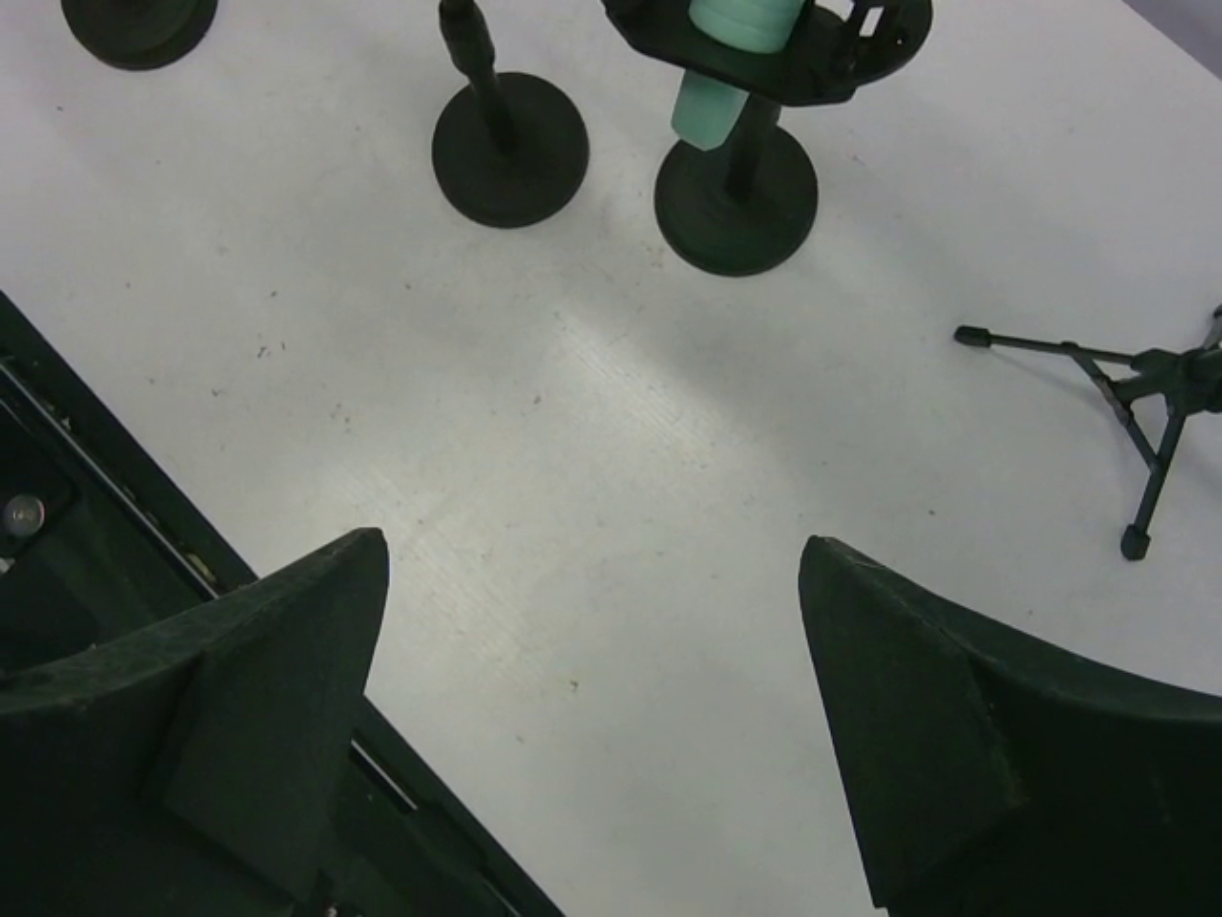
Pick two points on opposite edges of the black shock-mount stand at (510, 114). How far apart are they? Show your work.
Real span ≈ 9.7 cm
Edges: (443, 111), (581, 119)
Apparent span = sqrt((581 - 443)^2 + (119 - 111)^2) = 138 px
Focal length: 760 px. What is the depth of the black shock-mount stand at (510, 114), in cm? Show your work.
Depth = focal length * real span / apparent span = 760 * 9.7 / 138 = 53.4 cm
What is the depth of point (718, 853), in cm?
47.6
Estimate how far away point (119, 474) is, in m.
0.533
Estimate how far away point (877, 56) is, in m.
0.216
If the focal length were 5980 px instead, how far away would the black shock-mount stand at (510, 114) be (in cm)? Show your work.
Depth = focal length * real span / apparent span = 5980 * 9.7 / 138 = 420.3 cm
